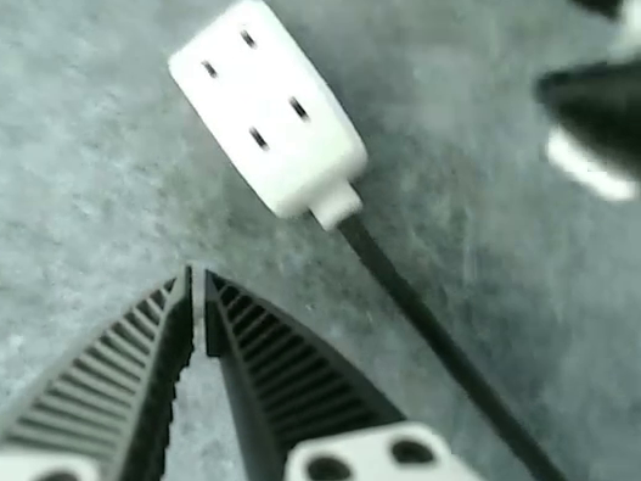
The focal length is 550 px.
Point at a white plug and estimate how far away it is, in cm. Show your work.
Pixel: (269, 108)
Endpoints: (208, 27), (347, 215)
Span in pixels = √((347 − 208)² + (215 − 27)²) = 234 px
True span ≈ 5.9 cm
Depth = focal length × true span ÷ span in pixels = 550 × 5.9 ÷ 234 = 13.9 cm
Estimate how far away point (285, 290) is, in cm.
15.1
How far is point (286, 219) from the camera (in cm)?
15.2
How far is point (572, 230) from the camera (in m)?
0.137
